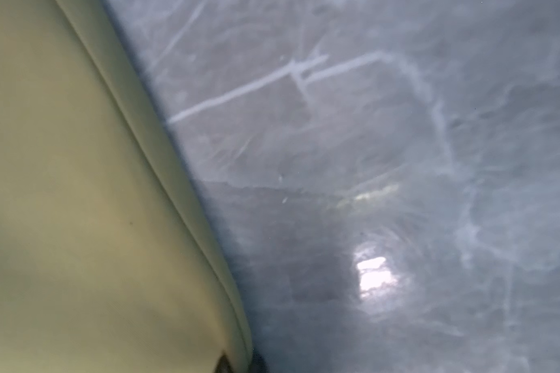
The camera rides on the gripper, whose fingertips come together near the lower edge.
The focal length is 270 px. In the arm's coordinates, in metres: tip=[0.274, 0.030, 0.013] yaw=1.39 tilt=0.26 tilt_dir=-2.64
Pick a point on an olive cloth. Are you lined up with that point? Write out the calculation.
Olive cloth: at (54, 315)
Going straight down, the gripper lands at: (237, 368)
Gap right in the image ≈ -0.060 m
Gap up in the image ≈ 0.018 m
Image right, in the arm's axes = (cos(yaw), sin(yaw)) = (cos(1.39), sin(1.39)) = (0.180, 0.984)
Image up, in the arm's axes = (-sin(yaw), cos(yaw)) = (-0.984, 0.180)
Move = gap right × image right + gap up × image up = -0.060 × (0.180, 0.984) + 0.018 × (-0.984, 0.180) = (-0.029, -0.056) m
Target = tip + move = (0.274, 0.030) + (-0.029, -0.056) = (0.245, -0.026) m
Distance to move = √((-0.029)² + (-0.056)²) = 0.063 m
Lined up (within 0.02 m)? 0.063 ≥ 0.02, so no
